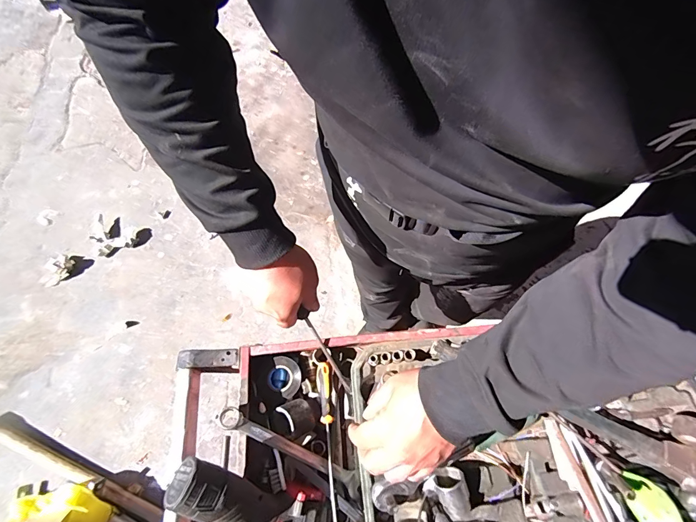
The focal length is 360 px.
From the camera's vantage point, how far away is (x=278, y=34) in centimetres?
23.8

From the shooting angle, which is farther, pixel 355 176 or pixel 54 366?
pixel 54 366

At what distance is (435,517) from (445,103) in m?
0.510

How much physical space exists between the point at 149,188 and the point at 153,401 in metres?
0.940

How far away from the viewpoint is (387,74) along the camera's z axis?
21.1 centimetres

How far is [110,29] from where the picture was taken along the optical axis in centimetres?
27.7

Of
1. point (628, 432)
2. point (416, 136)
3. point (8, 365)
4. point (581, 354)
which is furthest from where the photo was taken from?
point (8, 365)

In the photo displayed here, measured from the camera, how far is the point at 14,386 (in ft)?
4.104

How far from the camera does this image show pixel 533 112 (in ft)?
0.683

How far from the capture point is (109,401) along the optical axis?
4.088 feet

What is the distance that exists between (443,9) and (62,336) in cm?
165.1

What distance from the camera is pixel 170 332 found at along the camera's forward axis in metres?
1.354

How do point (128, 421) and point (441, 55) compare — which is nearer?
point (441, 55)

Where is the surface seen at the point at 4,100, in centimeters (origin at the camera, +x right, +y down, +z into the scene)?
(-177.8, -83.2, 187.7)

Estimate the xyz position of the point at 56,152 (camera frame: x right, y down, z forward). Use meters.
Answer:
(-1.393, -0.518, 1.735)

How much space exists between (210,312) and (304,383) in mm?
960

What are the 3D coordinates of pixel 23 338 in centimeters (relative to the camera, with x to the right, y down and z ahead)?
(-118.8, 28.5, 132.9)

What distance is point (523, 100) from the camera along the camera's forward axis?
0.679ft

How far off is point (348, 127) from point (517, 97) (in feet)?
0.407

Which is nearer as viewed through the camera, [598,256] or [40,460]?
[598,256]

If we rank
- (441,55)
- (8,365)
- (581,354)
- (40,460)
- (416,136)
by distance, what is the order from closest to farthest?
1. (441,55)
2. (416,136)
3. (581,354)
4. (40,460)
5. (8,365)

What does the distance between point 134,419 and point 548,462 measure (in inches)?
49.32

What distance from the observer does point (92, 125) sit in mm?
1802
